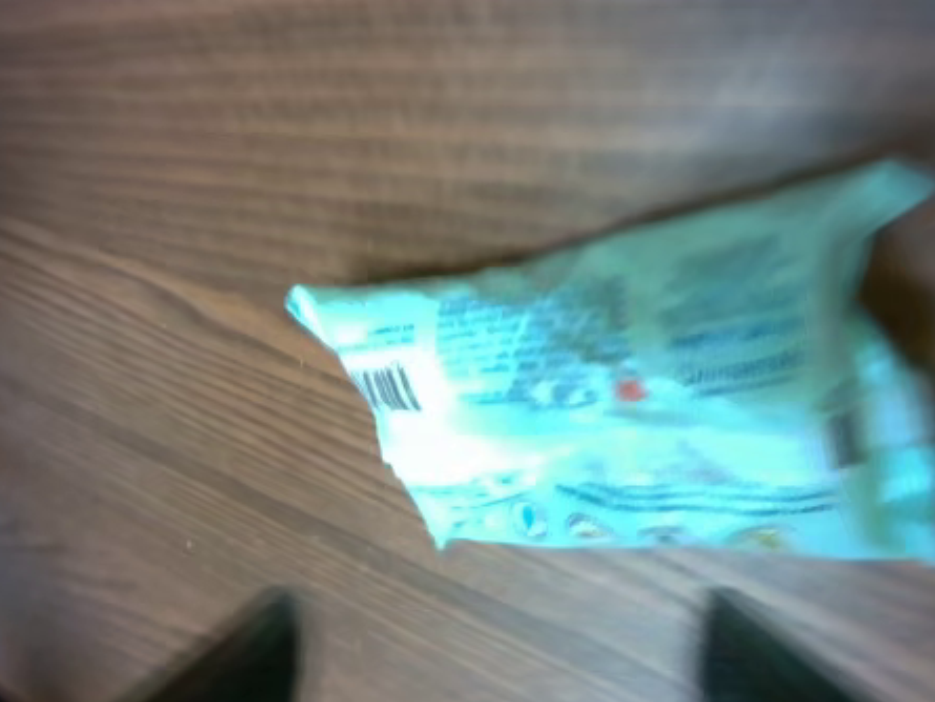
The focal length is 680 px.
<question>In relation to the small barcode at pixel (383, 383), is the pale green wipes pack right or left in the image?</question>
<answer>right</answer>
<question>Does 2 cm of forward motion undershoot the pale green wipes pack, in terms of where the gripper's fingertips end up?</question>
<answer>yes</answer>
